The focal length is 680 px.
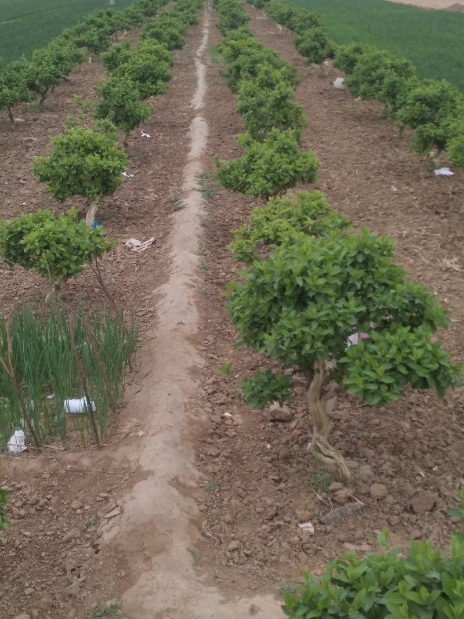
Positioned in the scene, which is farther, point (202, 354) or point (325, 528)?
point (202, 354)

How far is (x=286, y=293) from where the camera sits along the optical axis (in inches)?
157

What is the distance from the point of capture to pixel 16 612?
3.65m

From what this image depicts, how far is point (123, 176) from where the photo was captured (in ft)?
36.9

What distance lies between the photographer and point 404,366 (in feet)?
12.3

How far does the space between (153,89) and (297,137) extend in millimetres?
5113

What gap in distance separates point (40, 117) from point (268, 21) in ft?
76.7

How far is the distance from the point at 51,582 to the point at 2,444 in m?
1.31

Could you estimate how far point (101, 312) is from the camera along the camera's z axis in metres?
6.85

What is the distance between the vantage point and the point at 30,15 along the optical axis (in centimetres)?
3906

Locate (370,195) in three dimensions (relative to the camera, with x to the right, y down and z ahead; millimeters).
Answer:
(2056, -1683, 10086)

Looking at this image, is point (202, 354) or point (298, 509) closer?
point (298, 509)

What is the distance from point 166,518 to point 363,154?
9.28m

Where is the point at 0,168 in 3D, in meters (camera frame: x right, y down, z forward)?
(-3.84, -2.34, 11.33)

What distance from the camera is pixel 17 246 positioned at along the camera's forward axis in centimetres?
645

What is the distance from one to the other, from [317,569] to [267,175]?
5.32 m

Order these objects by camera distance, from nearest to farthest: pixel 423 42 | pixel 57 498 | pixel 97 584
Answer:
pixel 97 584
pixel 57 498
pixel 423 42

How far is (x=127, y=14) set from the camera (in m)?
29.8

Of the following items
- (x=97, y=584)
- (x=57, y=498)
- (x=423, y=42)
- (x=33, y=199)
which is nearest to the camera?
(x=97, y=584)

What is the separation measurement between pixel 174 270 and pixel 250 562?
4.32 meters

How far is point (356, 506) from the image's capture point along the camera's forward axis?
4398 mm

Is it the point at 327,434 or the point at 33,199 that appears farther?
the point at 33,199

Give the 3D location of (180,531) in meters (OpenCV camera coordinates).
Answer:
(-0.32, 1.35, 4.16)
